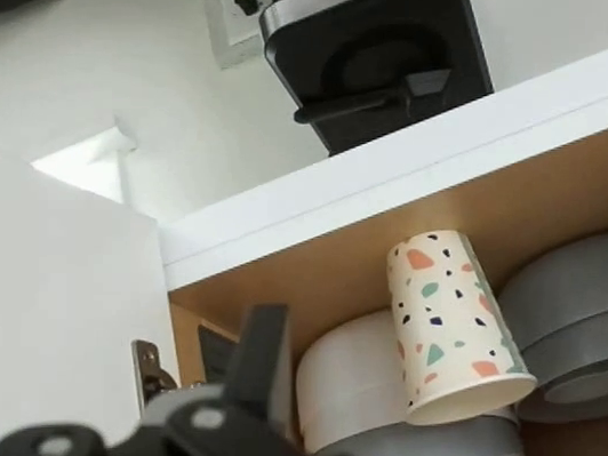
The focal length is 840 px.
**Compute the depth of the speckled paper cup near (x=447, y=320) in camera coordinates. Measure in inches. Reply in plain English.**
Relative to the camera, the speckled paper cup near (x=447, y=320) sits at a depth of 20.3 in.

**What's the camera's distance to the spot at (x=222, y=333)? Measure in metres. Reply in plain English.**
The spot at (x=222, y=333) has a depth from the camera of 0.625 m.

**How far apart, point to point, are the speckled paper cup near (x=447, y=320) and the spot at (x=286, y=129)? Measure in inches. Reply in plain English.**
The speckled paper cup near (x=447, y=320) and the spot at (x=286, y=129) are 20.7 in apart.

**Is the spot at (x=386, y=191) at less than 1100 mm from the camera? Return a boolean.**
true

